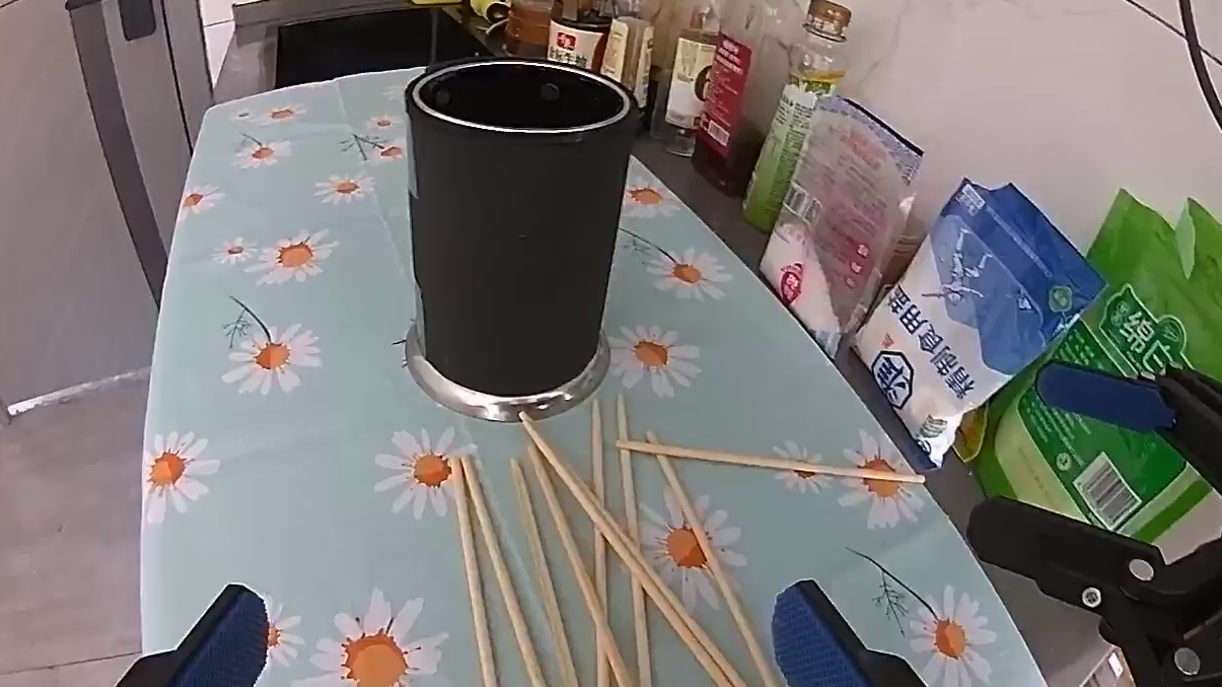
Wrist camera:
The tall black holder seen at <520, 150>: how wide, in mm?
98 millimetres
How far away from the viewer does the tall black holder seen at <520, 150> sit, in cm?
23 centimetres
